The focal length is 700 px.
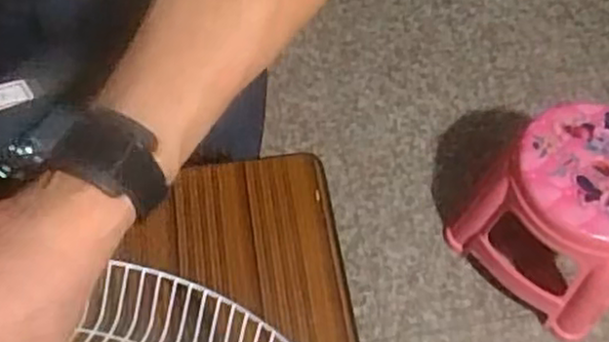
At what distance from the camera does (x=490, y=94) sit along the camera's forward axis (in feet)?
4.694

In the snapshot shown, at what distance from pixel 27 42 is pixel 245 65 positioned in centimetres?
20.3

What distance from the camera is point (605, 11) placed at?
1.516 metres

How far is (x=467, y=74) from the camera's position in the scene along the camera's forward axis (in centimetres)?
145.0

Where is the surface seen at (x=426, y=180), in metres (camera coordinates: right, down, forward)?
(0.231, 0.018, 1.326)

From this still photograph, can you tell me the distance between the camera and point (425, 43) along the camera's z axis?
58.32 inches

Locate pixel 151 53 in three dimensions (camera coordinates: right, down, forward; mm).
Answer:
(-75, -58, 347)

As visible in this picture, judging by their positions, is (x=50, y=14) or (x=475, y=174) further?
(x=475, y=174)

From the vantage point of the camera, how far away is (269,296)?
0.466 m

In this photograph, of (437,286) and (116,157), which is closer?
(116,157)

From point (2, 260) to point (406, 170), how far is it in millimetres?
1099

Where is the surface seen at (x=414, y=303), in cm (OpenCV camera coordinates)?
(19.1, 22.9, 122.2)

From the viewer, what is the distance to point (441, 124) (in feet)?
4.551

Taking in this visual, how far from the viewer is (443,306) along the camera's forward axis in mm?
1217

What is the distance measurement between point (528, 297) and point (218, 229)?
0.857 metres

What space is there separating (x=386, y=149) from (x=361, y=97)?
5.04 inches

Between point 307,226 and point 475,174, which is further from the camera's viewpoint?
point 475,174

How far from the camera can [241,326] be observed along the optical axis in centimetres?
40.3

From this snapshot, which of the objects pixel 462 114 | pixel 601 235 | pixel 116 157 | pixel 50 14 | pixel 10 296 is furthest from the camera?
pixel 462 114

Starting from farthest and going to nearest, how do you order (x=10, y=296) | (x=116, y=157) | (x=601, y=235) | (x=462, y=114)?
1. (x=462, y=114)
2. (x=601, y=235)
3. (x=116, y=157)
4. (x=10, y=296)

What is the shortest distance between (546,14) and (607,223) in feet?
2.106

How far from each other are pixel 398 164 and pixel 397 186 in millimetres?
49

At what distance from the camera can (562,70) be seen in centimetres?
145.1
